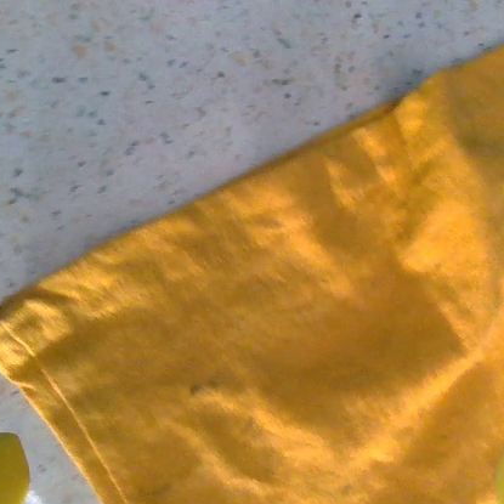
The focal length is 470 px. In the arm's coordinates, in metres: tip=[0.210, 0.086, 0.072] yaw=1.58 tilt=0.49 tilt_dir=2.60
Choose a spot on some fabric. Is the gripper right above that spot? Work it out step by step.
Fabric: at (286, 375)
Going straight down, the gripper lands at: (208, 387)
Error right in the image ≈ 0.026 m
Error up in the image ≈ 0.002 m
Image right, in the arm's axes = (cos(yaw), sin(yaw)) = (cos(1.58), sin(1.58)) = (-0.009, 1.000)
Image up, in the arm's axes = (-sin(yaw), cos(yaw)) = (-1.000, -0.009)
Move = error right · image right + error up · image up = 0.026 · (-0.009, 1.000) + 0.002 · (-1.000, -0.009) = (-0.002, 0.026) m
New position = tip + move = (0.210, 0.086) + (-0.002, 0.026) = (0.208, 0.112) m
Distance to move = √((-0.002)² + 0.026²) = 0.026 m
Lined up (within 0.02 m)? 0.026 ≥ 0.02, so no
